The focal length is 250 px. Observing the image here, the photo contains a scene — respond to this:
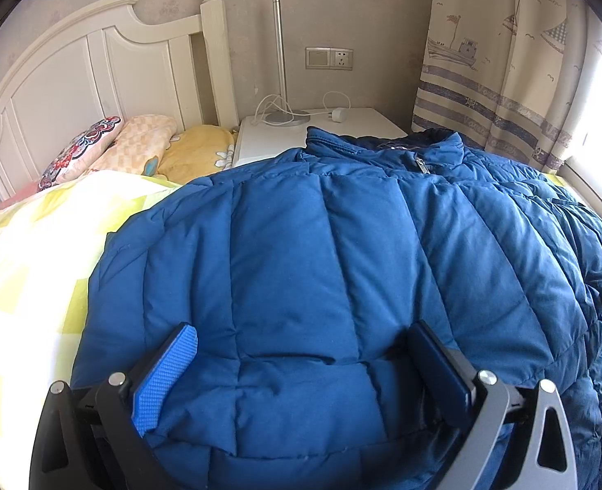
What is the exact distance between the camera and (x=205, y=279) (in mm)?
115

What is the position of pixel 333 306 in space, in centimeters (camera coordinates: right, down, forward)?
(1.4, 2.6, 10.5)

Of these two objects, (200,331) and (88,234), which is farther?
(88,234)

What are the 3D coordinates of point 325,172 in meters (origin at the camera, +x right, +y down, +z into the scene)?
(0.016, -0.048, 0.162)

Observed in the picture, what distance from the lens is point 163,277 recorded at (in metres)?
0.116

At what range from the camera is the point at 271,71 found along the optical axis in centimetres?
73.2

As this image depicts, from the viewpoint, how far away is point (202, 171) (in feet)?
1.948

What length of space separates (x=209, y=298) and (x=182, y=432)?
0.062m

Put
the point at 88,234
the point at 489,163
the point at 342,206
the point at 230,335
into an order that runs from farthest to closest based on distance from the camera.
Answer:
the point at 489,163, the point at 88,234, the point at 342,206, the point at 230,335

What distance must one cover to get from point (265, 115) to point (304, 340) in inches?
34.68

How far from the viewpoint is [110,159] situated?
1.676 ft

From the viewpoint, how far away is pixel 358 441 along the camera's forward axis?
2.78 inches

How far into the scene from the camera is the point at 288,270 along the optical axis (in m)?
0.113

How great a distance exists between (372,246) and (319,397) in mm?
73

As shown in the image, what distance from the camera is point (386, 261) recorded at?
0.115 metres

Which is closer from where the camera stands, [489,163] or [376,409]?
[376,409]

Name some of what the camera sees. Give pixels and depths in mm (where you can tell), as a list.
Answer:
- white headboard [98,67]
- patterned curtain [508,87]
- white nightstand [344,124]: 737 mm
- yellow-checked bedspread [29,247]
